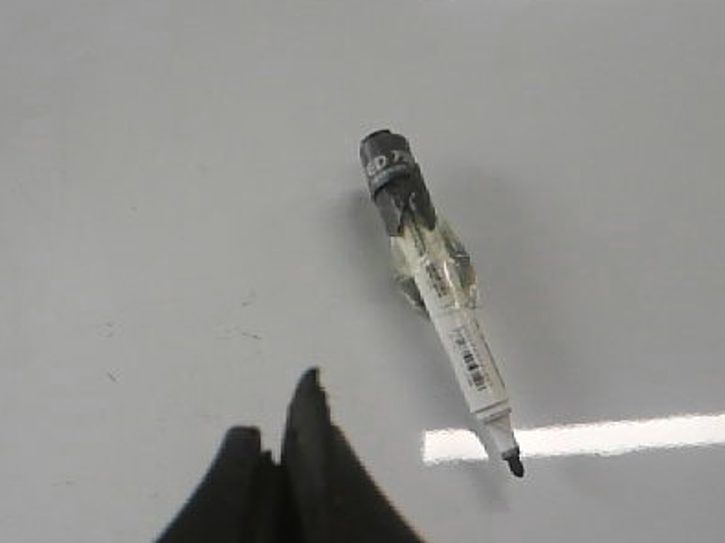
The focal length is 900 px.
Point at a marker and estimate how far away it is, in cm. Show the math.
Pixel: (430, 261)
Opposite edges: (363, 140), (509, 413)
Apparent span = √((509 - 363)² + (413 - 140)²) = 310 px
True span ≈ 11.4 cm
Distance = focal length × true span / apparent span = 900 × 11.4 / 310 = 33.1 cm
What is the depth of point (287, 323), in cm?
35.6
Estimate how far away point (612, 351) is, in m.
0.343
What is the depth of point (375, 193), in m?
0.339
